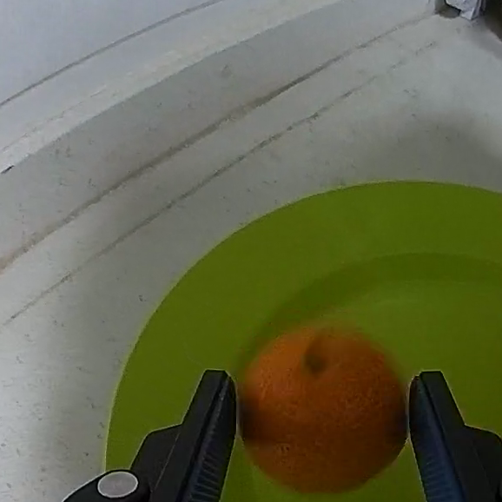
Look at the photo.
<question>Guess how far the orange at (320, 398) is from the lens. Answer in mm. Number only.</question>
<answer>102</answer>
<question>Let's figure out how wide the orange at (320, 398) is. Answer in mm. Number only.</question>
<answer>34</answer>
